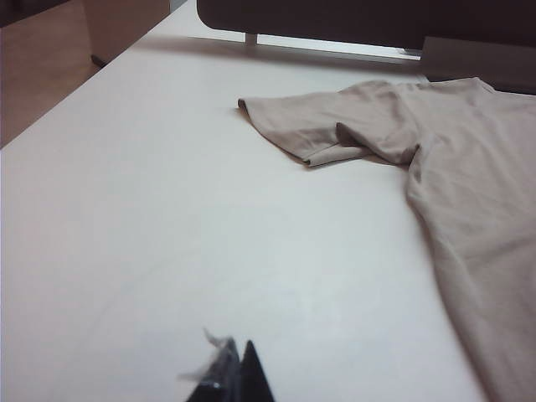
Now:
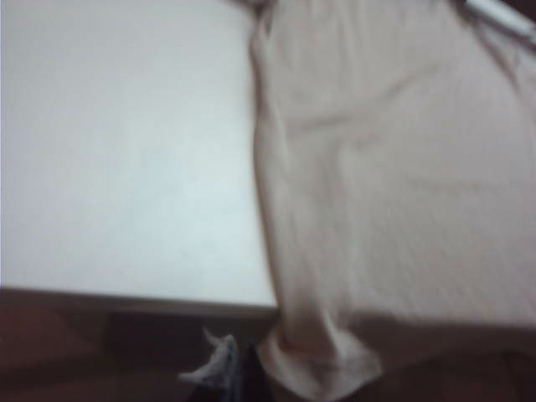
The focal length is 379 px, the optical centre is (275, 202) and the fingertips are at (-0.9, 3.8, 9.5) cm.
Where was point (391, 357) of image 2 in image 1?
out of view
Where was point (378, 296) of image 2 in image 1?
out of view
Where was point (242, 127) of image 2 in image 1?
[421, 270]
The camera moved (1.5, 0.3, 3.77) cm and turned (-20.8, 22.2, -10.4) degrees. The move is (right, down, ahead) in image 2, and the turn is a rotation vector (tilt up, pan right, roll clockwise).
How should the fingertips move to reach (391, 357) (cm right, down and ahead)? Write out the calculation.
Same point in image 1: out of view, so can't triangulate
Depth by eye: about 27.6 cm
Right of the camera = (x - centre x) * depth / focal length = (391 - 275) * 27.6 / 379 = 8.4 cm
Down from the camera = (y - centre y) * depth / focal length = (357 - 202) * 27.6 / 379 = 11.3 cm
Offset = (right, down, depth) - fingertips = (8.4, 11.3, 27.6) - (-0.9, 3.8, 9.5) = (9.3, 7.5, 18.1) cm
Between the fingers? no
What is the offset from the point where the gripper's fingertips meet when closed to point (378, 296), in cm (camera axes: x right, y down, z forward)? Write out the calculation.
Same point in image 1: out of view, so can't triangulate
Depth by eye: about 25.0 cm
Right of the camera = (x - centre x) * depth / focal length = (378 - 275) * 25.0 / 379 = 6.8 cm
Down from the camera = (y - centre y) * depth / focal length = (296 - 202) * 25.0 / 379 = 6.2 cm
Offset = (right, down, depth) - fingertips = (6.8, 6.2, 25.0) - (-0.9, 3.8, 9.5) = (7.7, 2.4, 15.5) cm
Between the fingers? no
